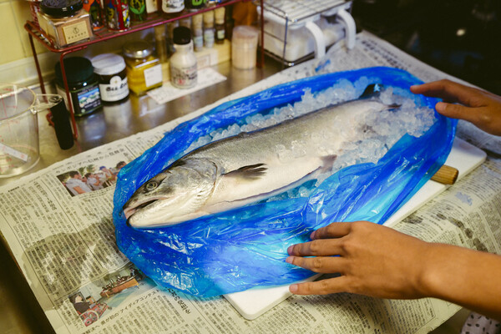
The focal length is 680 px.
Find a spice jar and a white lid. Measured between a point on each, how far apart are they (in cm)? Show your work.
Spice jar: at (183, 60), depth ~ 143.6 cm
White lid: at (108, 63), depth ~ 136.2 cm
Offset in the image plane ~ 14.5 cm
Depth offset = 143.6 - 136.2 = 7.4 cm
Distance = sqrt(offset in the image plane**2 + depth offset**2) = sqrt(14.5**2 + 7.4**2) = 16.3 cm
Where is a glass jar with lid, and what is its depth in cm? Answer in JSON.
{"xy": [142, 67], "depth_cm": 142.7}
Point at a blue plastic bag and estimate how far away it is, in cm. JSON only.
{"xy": [273, 220], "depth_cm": 110.1}
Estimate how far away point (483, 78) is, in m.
1.585
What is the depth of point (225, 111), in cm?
129.1
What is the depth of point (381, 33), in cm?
168.2
